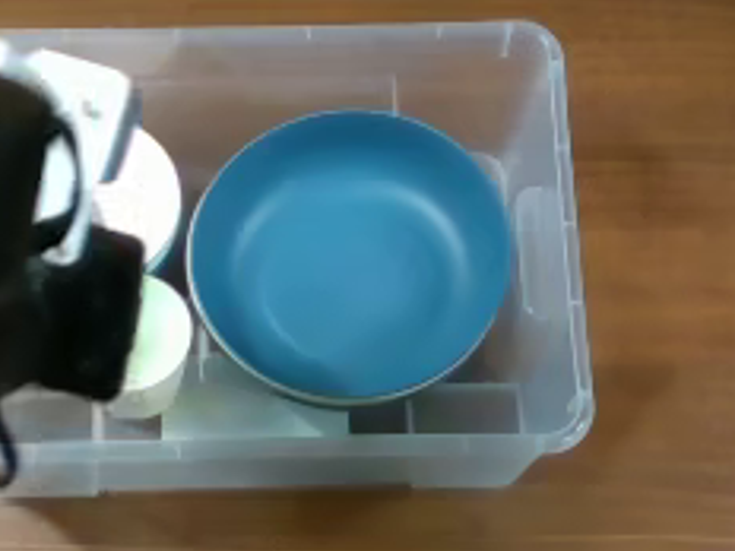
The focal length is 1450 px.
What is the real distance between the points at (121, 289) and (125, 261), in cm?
1.1
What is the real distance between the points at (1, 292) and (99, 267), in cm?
5.7
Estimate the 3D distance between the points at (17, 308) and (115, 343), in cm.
6.0
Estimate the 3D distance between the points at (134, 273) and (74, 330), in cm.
3.5
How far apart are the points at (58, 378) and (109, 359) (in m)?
0.023
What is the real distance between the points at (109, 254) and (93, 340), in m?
0.036
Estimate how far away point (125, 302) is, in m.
0.564
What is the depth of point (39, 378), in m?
0.582
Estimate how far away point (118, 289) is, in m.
0.563
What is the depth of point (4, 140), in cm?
44.7
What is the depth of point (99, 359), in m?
0.574
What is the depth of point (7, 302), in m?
0.514
